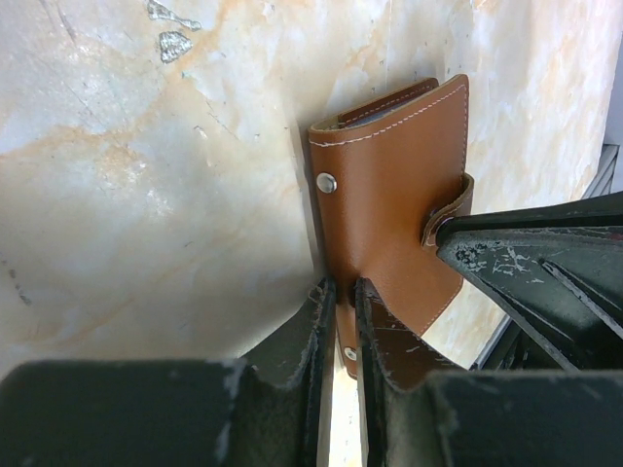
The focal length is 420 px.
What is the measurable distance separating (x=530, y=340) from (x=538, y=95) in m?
0.201

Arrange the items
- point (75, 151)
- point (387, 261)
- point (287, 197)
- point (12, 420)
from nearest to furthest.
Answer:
point (12, 420), point (75, 151), point (287, 197), point (387, 261)

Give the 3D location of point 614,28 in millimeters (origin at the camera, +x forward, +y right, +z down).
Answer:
(358, 276, -187)

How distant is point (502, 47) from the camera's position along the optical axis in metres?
0.205

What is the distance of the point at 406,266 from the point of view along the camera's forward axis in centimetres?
16.5

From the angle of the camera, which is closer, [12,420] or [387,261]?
[12,420]

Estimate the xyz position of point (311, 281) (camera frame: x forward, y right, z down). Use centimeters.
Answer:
(14.6, 0.0, 1.7)

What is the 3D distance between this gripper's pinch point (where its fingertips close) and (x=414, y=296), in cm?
4.4

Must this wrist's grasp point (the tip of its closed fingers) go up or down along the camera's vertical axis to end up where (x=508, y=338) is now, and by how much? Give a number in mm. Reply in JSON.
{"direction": "down", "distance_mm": 68}

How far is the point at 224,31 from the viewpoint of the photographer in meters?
0.100

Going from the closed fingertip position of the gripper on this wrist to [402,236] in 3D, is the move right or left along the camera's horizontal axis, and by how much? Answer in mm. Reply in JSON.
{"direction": "right", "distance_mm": 23}

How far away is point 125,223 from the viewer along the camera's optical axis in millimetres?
96

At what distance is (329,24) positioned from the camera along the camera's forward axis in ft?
0.401

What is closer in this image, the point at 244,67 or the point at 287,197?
the point at 244,67

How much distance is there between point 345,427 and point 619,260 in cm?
13.1

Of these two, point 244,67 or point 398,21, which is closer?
point 244,67

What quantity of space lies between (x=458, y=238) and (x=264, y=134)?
7.9 centimetres

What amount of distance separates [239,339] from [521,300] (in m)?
0.103

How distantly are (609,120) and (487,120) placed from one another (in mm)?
417

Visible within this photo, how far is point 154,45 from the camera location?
0.296 feet

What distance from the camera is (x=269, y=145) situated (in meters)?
0.118

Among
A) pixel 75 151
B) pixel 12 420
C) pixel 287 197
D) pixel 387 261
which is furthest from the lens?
pixel 387 261

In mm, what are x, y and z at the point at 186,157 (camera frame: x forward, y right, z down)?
(102, -29, -18)

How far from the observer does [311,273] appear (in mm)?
146

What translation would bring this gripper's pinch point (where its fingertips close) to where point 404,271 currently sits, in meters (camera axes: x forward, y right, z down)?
(0.017, 0.026, -0.004)

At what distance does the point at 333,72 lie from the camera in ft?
0.421

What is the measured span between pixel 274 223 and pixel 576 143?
35.7cm
